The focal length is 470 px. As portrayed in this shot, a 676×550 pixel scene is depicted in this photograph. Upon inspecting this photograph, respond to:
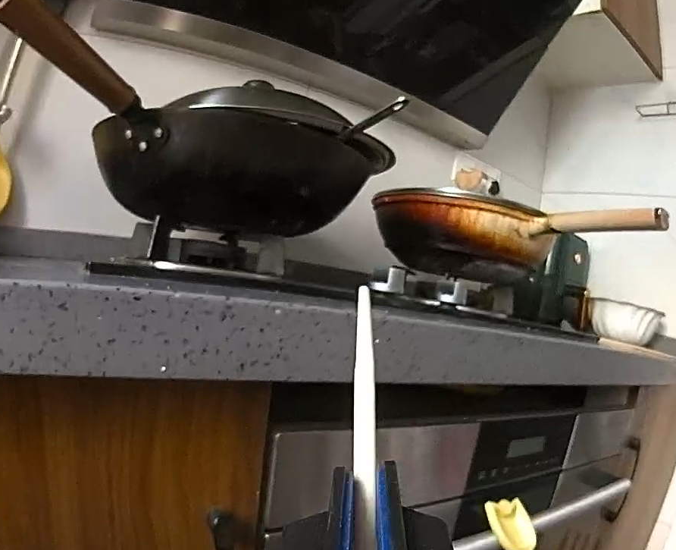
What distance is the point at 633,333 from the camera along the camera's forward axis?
0.86 meters

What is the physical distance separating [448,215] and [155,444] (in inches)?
20.24

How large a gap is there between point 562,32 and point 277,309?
1.14m

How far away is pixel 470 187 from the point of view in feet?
2.50

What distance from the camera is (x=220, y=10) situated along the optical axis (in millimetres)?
699

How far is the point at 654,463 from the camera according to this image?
0.70 metres

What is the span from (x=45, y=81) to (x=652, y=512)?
147.8cm

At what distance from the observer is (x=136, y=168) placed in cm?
43.5

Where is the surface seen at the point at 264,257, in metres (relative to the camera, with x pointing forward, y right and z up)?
(0.538, -0.085, 0.021)

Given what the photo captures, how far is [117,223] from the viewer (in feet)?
2.38

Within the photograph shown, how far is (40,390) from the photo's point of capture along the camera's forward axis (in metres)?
0.20

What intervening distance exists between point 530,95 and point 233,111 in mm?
1153

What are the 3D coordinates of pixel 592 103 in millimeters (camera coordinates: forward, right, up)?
(1177, 728, 544)

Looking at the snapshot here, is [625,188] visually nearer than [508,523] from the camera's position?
No

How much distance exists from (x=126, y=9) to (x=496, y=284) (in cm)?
77.2

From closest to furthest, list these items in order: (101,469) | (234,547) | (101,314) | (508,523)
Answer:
1. (508,523)
2. (101,314)
3. (101,469)
4. (234,547)

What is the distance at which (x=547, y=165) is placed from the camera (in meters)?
1.30

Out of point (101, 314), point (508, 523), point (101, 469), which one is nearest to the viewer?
point (508, 523)

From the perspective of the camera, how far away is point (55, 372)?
187 mm

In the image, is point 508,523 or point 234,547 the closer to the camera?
point 508,523

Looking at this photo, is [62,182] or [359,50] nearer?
[62,182]

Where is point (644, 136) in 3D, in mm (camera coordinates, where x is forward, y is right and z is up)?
(1030, 804, 416)

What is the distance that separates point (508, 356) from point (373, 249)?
2.166 feet
